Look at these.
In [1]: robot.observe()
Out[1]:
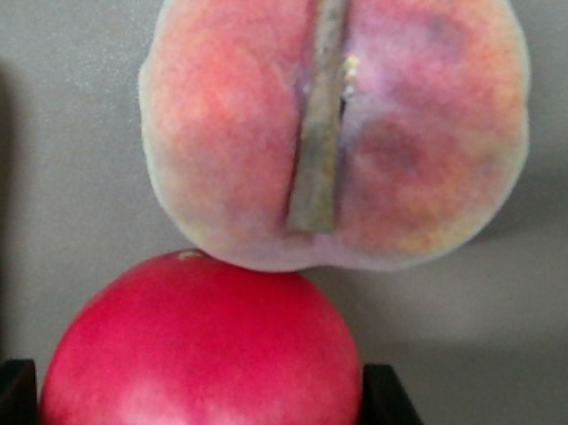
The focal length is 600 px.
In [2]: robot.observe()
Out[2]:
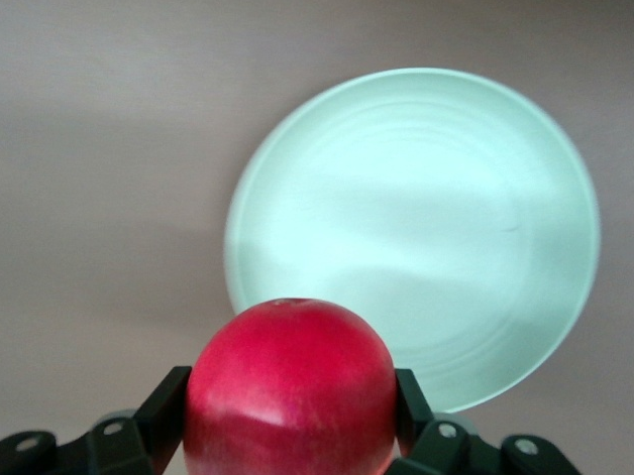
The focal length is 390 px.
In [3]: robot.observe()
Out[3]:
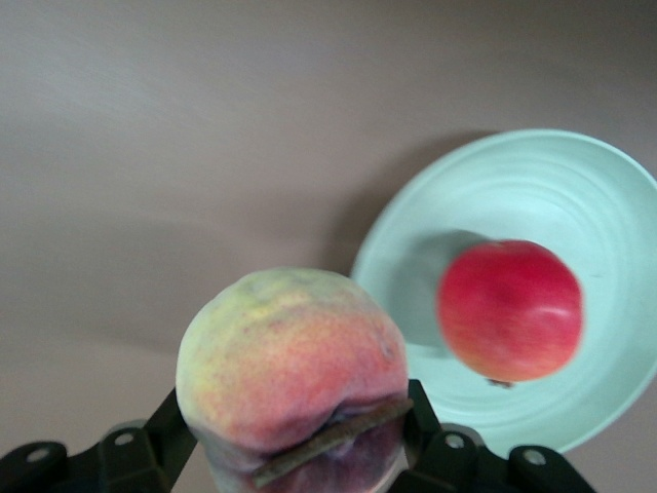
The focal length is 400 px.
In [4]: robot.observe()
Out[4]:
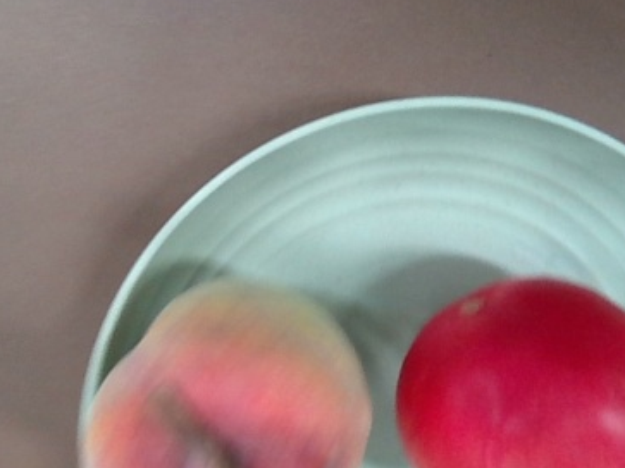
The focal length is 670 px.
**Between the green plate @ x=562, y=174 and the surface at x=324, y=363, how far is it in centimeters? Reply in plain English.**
Straight-line distance, the surface at x=324, y=363 to the green plate @ x=562, y=174: 10.5 cm.

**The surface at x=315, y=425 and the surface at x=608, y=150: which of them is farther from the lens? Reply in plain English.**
From the camera's viewpoint, the farther of the surface at x=315, y=425 and the surface at x=608, y=150 is the surface at x=608, y=150.

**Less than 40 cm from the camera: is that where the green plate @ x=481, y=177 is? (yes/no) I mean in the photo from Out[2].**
Yes.

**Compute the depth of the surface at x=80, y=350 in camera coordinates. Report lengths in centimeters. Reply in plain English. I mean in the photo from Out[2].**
The distance between the camera and the surface at x=80, y=350 comes out to 29.9 cm.

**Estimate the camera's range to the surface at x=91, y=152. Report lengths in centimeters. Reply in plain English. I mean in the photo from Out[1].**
The distance between the lens and the surface at x=91, y=152 is 17.9 cm.

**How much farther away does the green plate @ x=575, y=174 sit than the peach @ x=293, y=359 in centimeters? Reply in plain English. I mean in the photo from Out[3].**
Measured from the camera, the green plate @ x=575, y=174 sits behind the peach @ x=293, y=359 by 14.7 cm.

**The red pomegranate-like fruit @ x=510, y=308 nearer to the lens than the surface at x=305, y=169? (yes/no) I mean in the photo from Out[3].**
Yes.

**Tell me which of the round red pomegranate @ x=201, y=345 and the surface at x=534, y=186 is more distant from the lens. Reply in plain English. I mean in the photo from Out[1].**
Of the round red pomegranate @ x=201, y=345 and the surface at x=534, y=186, the one farther from the camera is the surface at x=534, y=186.

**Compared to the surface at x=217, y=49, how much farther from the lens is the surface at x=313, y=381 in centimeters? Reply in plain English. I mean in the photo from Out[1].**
The additional distance from the camera to the surface at x=313, y=381, beyond the surface at x=217, y=49, is 2.4 cm.

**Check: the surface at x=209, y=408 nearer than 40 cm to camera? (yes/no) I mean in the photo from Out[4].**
Yes.

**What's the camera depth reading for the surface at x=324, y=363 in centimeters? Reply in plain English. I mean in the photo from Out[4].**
From the lens, the surface at x=324, y=363 is about 18.6 cm away.

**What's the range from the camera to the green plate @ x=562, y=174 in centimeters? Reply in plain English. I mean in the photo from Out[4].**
The depth of the green plate @ x=562, y=174 is 22.6 cm.

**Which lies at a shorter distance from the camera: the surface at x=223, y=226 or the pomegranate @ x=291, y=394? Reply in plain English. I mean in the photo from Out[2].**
For the surface at x=223, y=226 versus the pomegranate @ x=291, y=394, closer to the camera is the pomegranate @ x=291, y=394.

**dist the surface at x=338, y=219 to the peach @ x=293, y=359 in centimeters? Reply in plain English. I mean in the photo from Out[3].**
The estimated distance from the peach @ x=293, y=359 to the surface at x=338, y=219 is 15.2 cm.

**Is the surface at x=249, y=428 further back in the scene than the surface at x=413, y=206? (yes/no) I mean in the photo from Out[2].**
No.

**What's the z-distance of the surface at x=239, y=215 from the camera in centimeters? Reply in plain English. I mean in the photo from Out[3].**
The distance between the camera and the surface at x=239, y=215 comes out to 24.2 cm.

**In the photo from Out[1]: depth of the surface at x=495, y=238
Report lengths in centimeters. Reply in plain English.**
Measured from the camera, the surface at x=495, y=238 is 16.5 cm away.

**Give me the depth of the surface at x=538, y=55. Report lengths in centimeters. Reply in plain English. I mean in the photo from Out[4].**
From where the picture was taken, the surface at x=538, y=55 is about 23.4 cm away.

